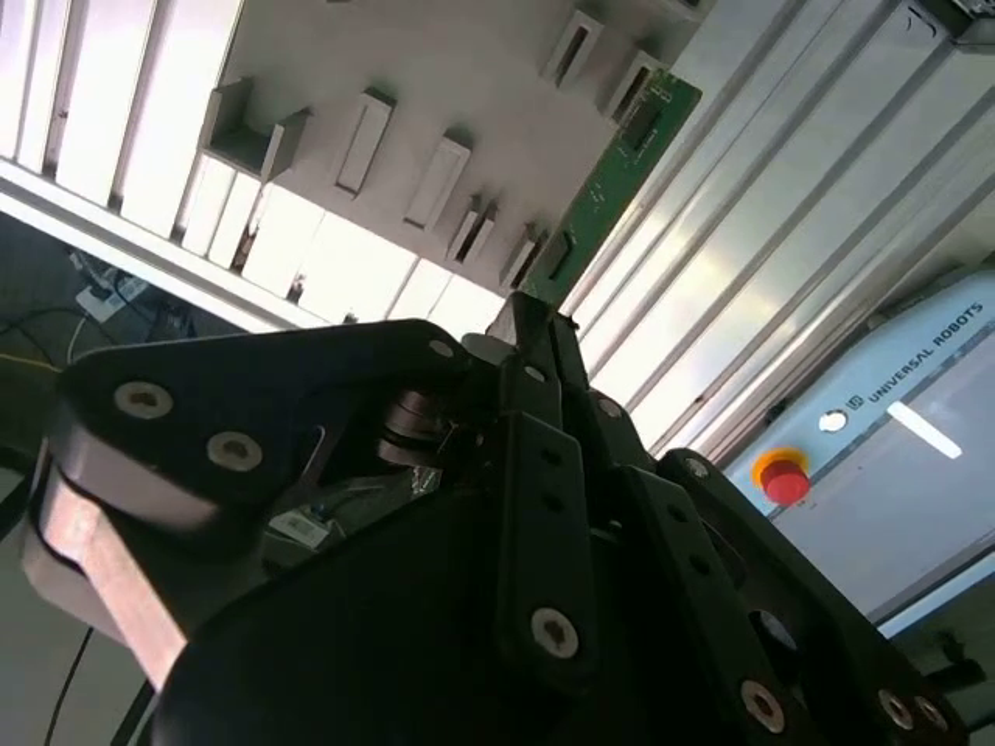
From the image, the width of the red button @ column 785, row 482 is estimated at 2.7 cm.
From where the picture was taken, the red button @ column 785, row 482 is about 40.2 cm away.
